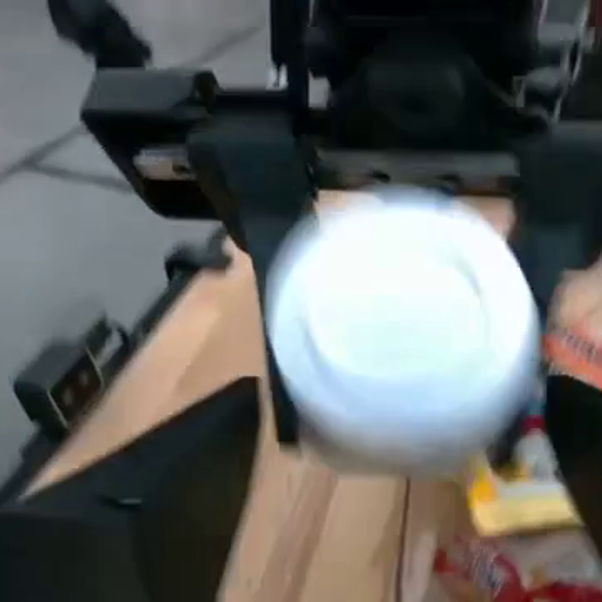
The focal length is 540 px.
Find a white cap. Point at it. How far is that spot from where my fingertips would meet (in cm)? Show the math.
Where the fingertips would meet: pixel (401, 396), depth ≈ 10.9 cm
White cap: pixel (403, 318), depth ≈ 9.4 cm
Forward = object depth - fingertip depth = 9.4 - 10.9 = -1.5 cm
Right of the fingertips ≈ -0.1 cm
Down from the fingertips ≈ -1.6 cm
Distance = √(forward² + right² + down²) = √((-1.5)² + (-0.1)² + (-1.6)²) = 2.2 cm
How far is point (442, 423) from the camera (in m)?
0.086
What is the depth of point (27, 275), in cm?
173.0
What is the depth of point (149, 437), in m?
0.076
